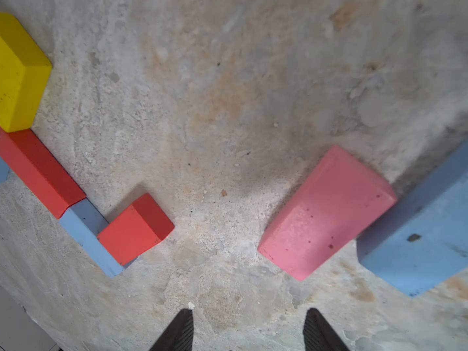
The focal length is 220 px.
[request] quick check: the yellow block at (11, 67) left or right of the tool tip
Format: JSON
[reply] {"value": "left"}
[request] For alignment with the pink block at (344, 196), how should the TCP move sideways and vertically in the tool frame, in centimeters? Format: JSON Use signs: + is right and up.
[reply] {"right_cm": 3.9, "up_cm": 4.7}
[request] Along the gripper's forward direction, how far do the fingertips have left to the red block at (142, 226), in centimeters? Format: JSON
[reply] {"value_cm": 5.7}
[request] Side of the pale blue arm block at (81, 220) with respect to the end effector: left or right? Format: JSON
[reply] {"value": "left"}
